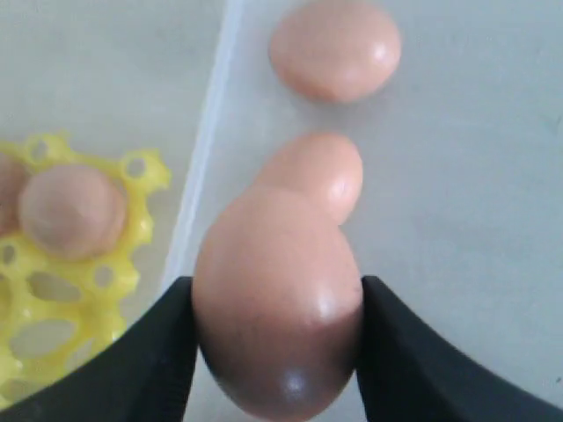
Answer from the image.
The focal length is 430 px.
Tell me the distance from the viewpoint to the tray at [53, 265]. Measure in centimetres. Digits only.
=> 20.5
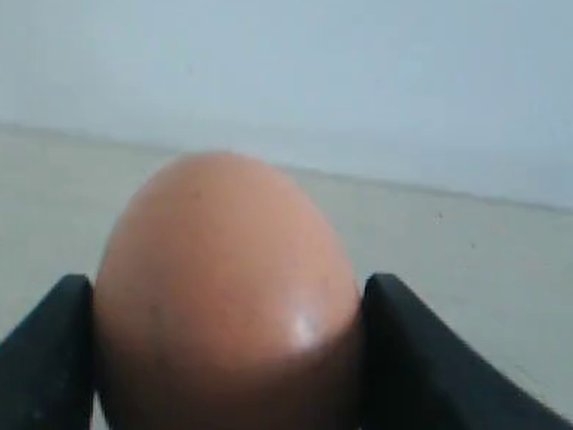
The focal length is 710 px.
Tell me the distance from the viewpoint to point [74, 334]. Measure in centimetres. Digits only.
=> 10.0
